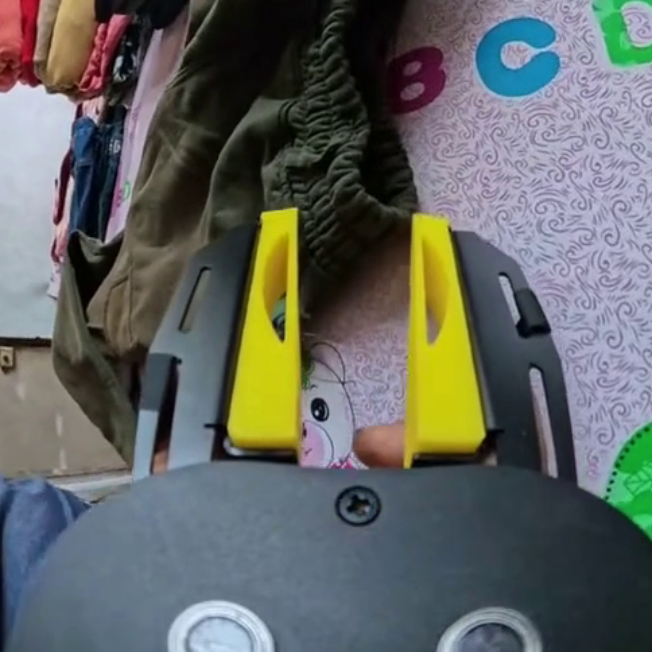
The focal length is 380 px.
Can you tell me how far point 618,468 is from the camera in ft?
0.527

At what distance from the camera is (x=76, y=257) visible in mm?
609

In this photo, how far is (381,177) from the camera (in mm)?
221

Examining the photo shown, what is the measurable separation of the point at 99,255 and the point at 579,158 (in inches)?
27.16

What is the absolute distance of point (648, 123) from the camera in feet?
0.416

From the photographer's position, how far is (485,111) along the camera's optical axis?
0.624 feet

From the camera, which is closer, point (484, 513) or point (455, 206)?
point (484, 513)

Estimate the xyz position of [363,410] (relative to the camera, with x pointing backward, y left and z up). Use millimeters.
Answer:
(-283, -27, -63)

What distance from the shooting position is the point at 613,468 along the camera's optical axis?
16.2 centimetres

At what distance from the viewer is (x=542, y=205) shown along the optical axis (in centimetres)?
17.7

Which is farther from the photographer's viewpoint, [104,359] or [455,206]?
[104,359]

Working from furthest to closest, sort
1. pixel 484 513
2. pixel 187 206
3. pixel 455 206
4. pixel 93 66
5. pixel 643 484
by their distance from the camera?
pixel 93 66 → pixel 187 206 → pixel 455 206 → pixel 643 484 → pixel 484 513

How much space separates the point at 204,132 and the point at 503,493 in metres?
0.428

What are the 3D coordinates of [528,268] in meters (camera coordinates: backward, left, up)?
(-0.188, -0.111, 0.026)

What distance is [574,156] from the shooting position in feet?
0.520

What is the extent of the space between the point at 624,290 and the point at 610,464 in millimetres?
92

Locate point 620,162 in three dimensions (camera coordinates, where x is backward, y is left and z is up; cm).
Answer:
(-14.2, -15.0, 7.2)

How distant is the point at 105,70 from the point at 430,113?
110.1 centimetres

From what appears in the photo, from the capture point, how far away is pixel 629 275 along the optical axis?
14.9 cm

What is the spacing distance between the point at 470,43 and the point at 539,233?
0.448 ft

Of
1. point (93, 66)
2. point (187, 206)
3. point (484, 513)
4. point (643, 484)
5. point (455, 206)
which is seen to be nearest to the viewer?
point (484, 513)

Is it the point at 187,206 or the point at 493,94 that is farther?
the point at 187,206

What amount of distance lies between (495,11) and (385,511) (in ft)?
0.892
